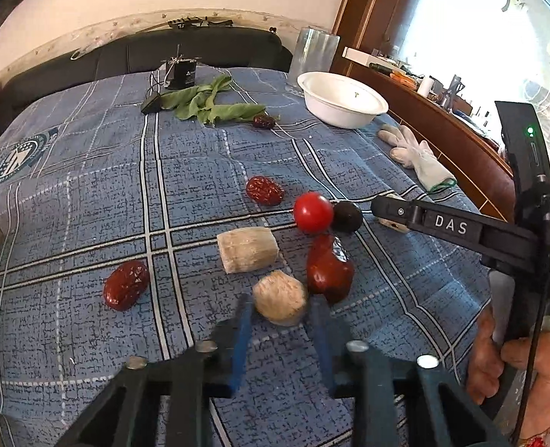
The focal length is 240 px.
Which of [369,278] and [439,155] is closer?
[369,278]

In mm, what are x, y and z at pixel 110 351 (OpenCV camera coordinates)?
(-88, 66, 89)

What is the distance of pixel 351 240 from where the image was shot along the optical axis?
179 millimetres

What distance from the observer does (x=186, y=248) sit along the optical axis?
145 millimetres

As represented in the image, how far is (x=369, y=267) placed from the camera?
0.539 feet

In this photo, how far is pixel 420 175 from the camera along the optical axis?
11.01 inches

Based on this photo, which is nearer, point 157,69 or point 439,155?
point 439,155

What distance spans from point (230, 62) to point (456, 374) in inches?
52.82

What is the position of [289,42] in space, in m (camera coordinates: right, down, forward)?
(0.079, -1.127, 1.147)

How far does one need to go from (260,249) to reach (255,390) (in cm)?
7.6

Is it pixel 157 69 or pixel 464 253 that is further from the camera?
pixel 157 69

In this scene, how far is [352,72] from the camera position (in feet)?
2.97

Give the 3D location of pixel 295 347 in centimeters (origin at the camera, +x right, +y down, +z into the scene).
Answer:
(1.1, 6.7, 11.5)

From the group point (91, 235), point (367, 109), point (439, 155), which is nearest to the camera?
point (91, 235)

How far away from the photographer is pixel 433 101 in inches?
23.83

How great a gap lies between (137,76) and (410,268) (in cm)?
61.8

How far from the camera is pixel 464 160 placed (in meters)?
0.48

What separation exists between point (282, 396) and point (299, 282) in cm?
6.3

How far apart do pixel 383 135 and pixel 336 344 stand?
36.3 centimetres

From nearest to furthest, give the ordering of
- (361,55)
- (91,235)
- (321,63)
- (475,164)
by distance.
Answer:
1. (91,235)
2. (321,63)
3. (475,164)
4. (361,55)

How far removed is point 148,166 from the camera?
169 millimetres

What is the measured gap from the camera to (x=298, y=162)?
0.23m

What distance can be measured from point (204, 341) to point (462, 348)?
7.26 inches
